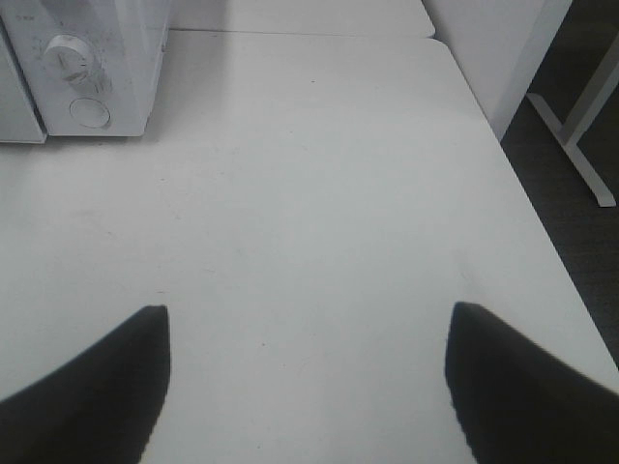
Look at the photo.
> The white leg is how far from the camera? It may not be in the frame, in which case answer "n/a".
The depth is 64.4 inches.
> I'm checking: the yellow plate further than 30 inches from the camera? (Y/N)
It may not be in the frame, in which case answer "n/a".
n/a
